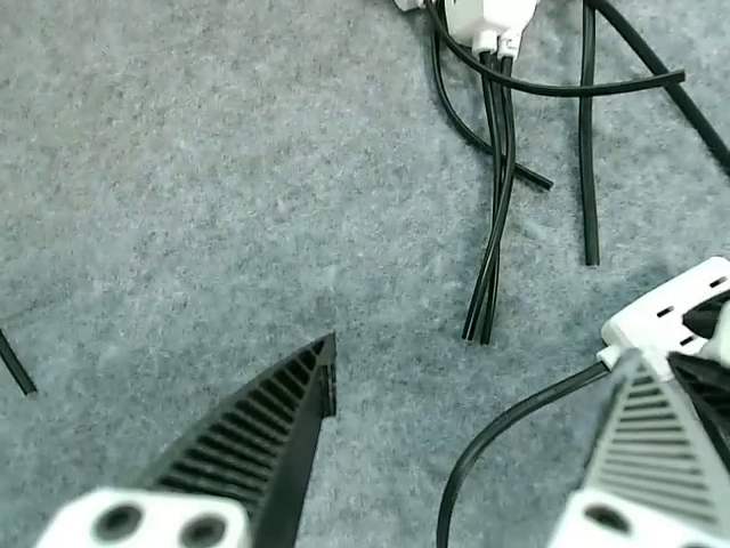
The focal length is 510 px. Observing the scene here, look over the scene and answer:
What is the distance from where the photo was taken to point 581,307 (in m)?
0.203

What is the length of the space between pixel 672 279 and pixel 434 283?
3.60 inches

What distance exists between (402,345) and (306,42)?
0.518ft

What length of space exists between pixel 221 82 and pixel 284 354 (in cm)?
14.2

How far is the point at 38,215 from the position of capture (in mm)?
257

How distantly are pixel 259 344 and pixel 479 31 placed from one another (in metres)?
0.165

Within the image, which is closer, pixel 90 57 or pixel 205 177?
pixel 205 177

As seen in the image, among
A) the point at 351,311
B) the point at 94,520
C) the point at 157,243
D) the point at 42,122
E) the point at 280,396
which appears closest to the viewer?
the point at 94,520

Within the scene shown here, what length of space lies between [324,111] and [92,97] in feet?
0.415

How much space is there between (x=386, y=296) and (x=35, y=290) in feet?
0.551

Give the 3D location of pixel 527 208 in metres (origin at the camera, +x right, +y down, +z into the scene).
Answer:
(0.069, -0.028, 0.217)

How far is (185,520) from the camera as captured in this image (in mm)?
71

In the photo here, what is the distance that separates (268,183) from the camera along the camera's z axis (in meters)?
0.240

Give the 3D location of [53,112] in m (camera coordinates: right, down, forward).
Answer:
(-0.164, -0.085, 0.272)

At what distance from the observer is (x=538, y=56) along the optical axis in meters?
0.234

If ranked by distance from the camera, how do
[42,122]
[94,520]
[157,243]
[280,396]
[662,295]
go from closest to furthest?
[94,520]
[280,396]
[662,295]
[157,243]
[42,122]

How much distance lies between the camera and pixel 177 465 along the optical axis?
0.084 meters

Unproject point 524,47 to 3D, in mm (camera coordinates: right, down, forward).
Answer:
(73, -104, 237)

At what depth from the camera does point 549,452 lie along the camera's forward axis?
0.192 m

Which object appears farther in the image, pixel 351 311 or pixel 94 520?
pixel 351 311

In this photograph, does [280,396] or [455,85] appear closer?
[280,396]

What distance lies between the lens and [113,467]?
0.218 meters

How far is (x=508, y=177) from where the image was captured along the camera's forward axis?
0.211m
